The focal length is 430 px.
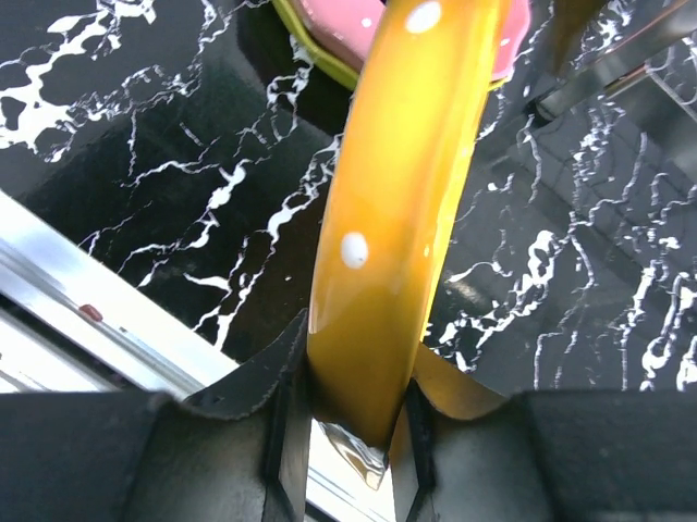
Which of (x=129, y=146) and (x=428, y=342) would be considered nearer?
(x=129, y=146)

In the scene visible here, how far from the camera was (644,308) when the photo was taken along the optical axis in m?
0.337

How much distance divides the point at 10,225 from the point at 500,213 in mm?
282

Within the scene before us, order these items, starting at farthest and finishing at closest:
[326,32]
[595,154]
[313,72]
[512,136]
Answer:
[595,154], [512,136], [313,72], [326,32]

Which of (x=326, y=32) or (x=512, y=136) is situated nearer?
(x=326, y=32)

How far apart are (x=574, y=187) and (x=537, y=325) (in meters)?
0.120

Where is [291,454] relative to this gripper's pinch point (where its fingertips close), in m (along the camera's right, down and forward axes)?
(-0.011, 0.021, -0.058)

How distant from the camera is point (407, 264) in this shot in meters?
0.084

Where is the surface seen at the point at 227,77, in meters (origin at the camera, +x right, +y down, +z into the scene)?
(-0.072, -0.108, 0.244)

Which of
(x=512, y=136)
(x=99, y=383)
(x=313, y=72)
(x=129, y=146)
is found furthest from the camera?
(x=512, y=136)

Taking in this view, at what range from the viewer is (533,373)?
28.5cm

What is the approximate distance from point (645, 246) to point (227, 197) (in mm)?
336

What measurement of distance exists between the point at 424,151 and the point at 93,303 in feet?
0.605

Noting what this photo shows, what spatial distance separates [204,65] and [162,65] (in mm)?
22

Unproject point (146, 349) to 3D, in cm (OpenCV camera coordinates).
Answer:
(-9.9, 4.0, 20.3)

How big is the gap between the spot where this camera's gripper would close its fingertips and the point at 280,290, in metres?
0.091

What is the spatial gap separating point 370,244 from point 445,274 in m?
0.197

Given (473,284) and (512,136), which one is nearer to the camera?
(473,284)

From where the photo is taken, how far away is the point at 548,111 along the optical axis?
0.328 meters

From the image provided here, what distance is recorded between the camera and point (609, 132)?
1.190ft

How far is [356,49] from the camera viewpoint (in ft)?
0.803

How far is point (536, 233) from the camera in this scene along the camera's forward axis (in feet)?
1.014

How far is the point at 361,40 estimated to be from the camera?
0.250 meters

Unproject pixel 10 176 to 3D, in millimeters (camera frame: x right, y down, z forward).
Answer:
(-159, -41, 195)

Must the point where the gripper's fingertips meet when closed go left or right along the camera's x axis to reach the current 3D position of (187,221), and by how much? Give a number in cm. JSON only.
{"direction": "left", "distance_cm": 8.4}

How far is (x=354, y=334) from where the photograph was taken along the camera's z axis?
0.304 ft

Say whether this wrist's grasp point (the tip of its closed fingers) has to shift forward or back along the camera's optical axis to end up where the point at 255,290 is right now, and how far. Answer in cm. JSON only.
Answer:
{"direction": "forward", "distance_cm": 7.8}
